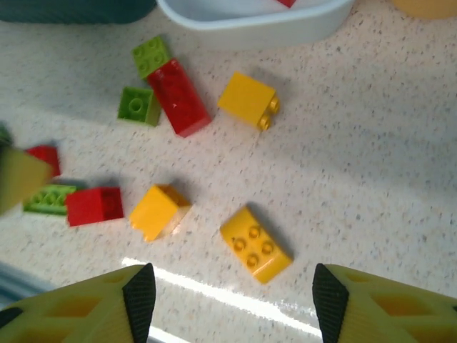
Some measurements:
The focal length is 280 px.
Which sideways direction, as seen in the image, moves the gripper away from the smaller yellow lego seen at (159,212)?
right
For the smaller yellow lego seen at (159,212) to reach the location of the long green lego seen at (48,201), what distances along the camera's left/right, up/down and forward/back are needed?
left by 12.9 cm; up by 0.4 cm; forward by 5.1 cm
